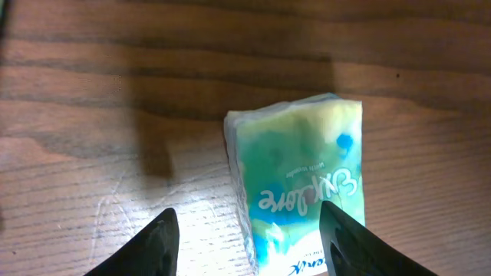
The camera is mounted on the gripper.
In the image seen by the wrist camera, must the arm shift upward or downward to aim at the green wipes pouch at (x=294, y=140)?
up

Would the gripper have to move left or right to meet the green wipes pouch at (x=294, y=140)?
right

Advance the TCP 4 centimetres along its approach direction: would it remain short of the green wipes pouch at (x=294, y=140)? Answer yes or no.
No.

